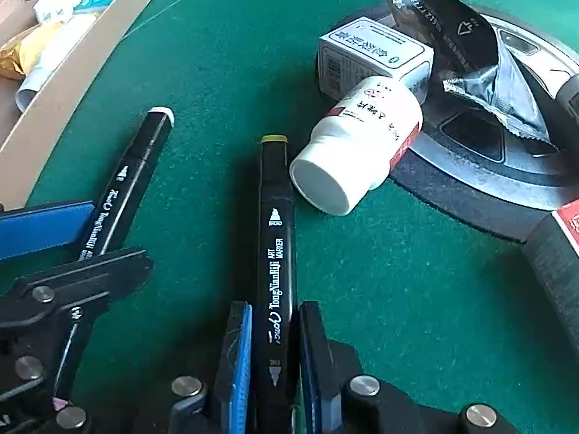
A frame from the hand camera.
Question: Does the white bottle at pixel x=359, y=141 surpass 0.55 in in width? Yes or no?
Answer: yes

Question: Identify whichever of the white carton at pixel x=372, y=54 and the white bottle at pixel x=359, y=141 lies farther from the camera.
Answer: white carton

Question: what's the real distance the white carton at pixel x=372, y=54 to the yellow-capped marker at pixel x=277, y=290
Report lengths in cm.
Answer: 10.9

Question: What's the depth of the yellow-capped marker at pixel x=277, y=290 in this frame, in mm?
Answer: 121

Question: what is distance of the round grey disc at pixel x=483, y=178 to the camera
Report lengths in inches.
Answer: 6.2

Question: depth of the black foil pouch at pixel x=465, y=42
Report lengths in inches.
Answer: 6.4

